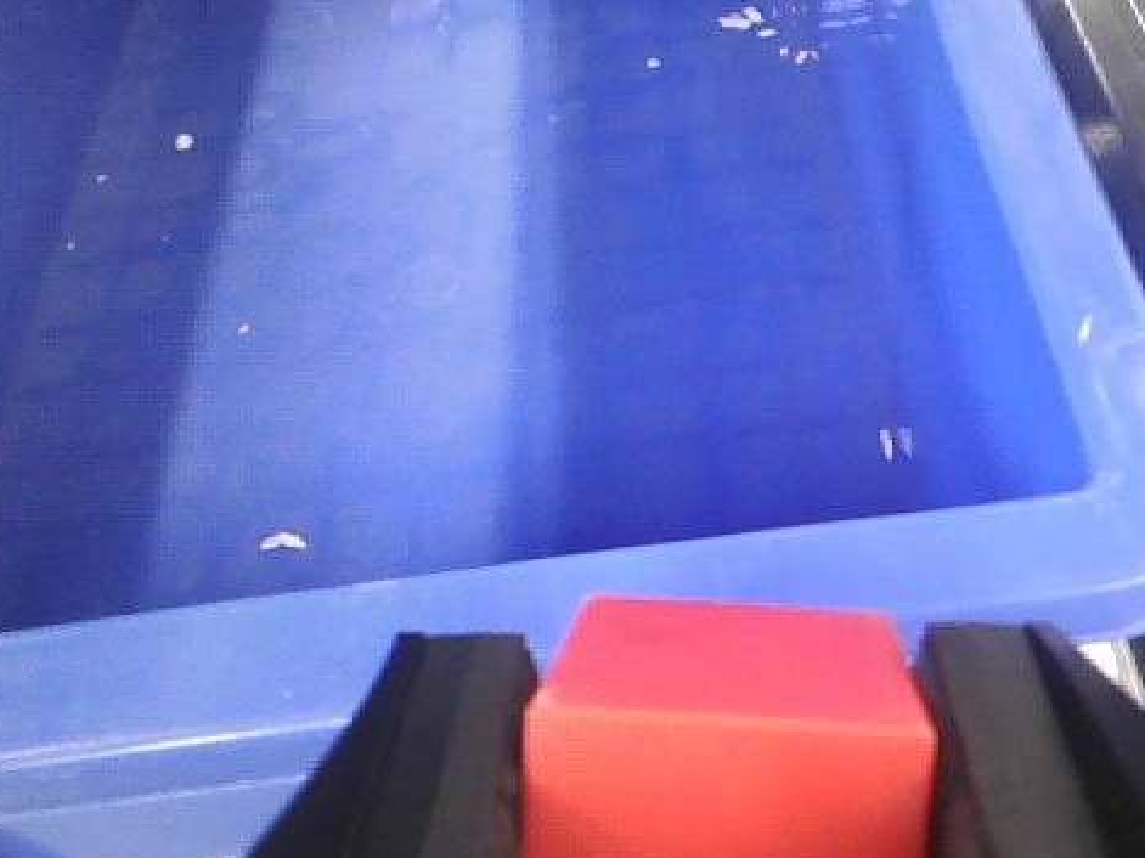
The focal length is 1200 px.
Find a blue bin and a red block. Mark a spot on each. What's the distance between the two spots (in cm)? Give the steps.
Blue bin: pixel (470, 236), depth ≈ 46.0 cm
Red block: pixel (730, 759), depth ≈ 9.6 cm
Offset in the image plane ≈ 13.0 cm
Depth offset = 46.0 - 9.6 = 36.4 cm
Total distance = √(offset in the image plane² + depth offset²) = √(13.0² + 36.4²) = 38.7 cm
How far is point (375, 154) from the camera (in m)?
0.494
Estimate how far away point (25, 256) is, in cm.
45.8
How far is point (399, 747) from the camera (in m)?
0.091
